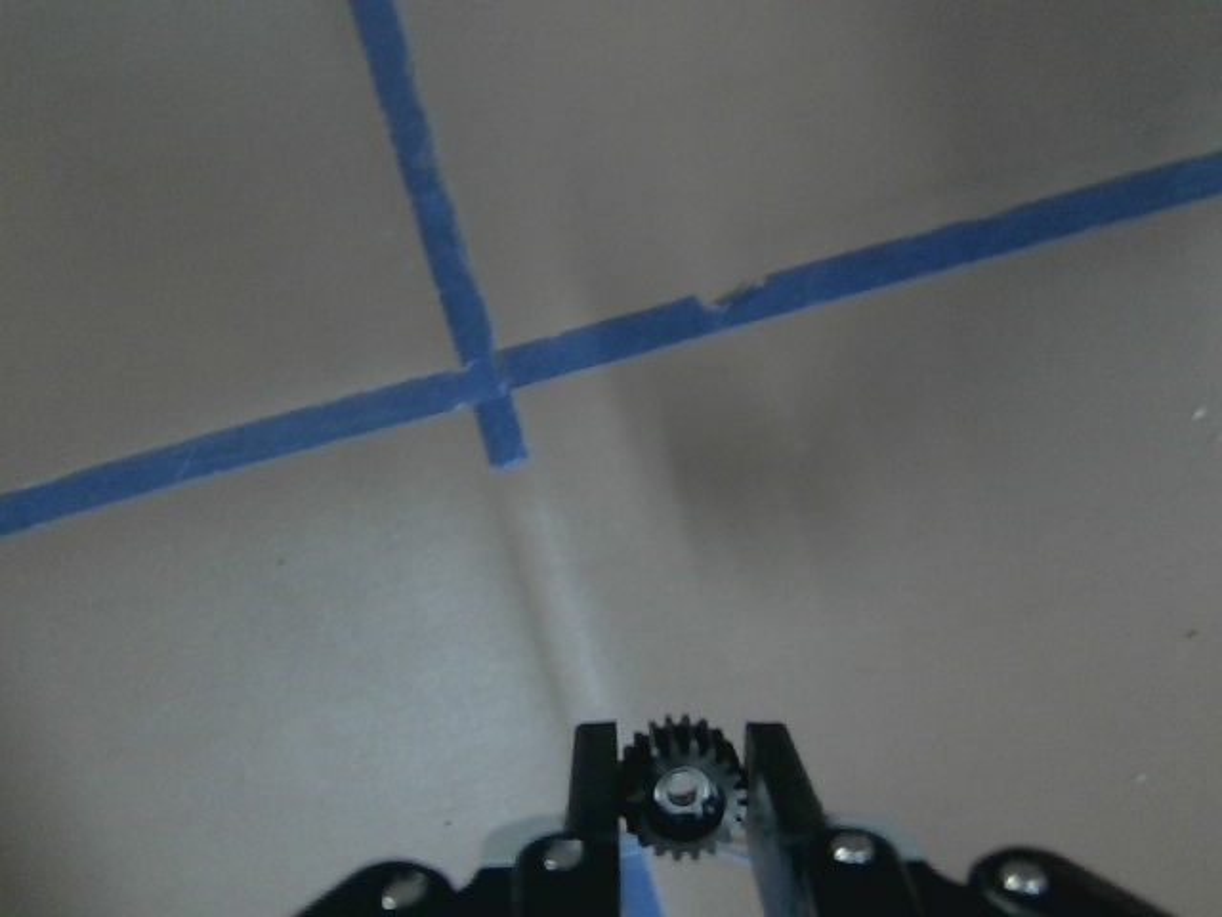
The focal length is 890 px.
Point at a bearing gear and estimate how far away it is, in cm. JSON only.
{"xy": [680, 772], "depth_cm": 15.1}
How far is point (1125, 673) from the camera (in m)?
0.224
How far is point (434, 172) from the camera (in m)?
0.208
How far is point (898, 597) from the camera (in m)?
0.222
